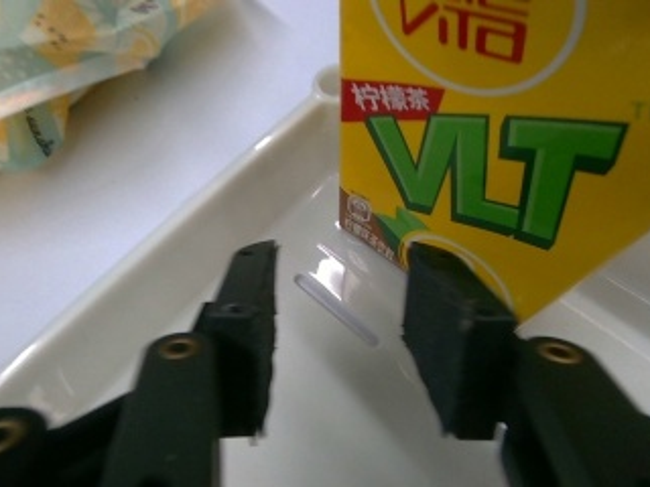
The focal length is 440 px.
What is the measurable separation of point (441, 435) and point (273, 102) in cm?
13.9

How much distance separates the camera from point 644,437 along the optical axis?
0.05 metres

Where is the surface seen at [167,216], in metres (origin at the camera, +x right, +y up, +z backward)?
(-0.060, 0.010, -0.164)

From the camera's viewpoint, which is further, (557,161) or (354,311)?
(354,311)

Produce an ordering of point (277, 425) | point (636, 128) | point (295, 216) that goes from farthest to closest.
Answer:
1. point (295, 216)
2. point (277, 425)
3. point (636, 128)

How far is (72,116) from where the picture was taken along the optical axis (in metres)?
0.19

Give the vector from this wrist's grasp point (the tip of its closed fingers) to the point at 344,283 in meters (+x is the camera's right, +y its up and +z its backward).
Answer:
(0.004, -0.007, -0.035)

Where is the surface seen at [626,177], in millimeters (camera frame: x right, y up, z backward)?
(47, 10, -72)

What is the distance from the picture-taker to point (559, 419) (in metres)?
0.06

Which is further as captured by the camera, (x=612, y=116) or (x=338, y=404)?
(x=338, y=404)

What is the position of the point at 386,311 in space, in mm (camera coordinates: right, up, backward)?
(19, -22, -142)

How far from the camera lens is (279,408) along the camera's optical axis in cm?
13.2

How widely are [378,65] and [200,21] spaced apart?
16.0 centimetres

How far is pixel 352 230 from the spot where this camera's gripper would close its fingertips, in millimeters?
27

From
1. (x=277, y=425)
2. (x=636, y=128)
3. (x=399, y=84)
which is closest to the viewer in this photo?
(x=636, y=128)

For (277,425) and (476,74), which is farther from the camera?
(277,425)

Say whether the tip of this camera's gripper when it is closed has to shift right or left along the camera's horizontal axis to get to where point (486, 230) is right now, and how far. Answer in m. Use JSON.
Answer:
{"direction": "right", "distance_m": 0.034}

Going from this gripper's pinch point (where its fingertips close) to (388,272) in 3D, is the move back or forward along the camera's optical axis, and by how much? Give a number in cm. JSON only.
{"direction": "forward", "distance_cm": 3.5}

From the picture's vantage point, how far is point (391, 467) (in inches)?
4.86

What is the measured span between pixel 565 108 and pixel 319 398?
0.10 m

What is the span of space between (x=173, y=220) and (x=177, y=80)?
102 millimetres

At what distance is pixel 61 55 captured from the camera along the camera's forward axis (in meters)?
0.14

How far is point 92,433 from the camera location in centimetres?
6.1

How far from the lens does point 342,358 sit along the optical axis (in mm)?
137

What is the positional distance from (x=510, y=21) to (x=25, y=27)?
0.14 metres

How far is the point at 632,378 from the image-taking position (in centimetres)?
13.0

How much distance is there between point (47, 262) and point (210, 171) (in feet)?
0.23
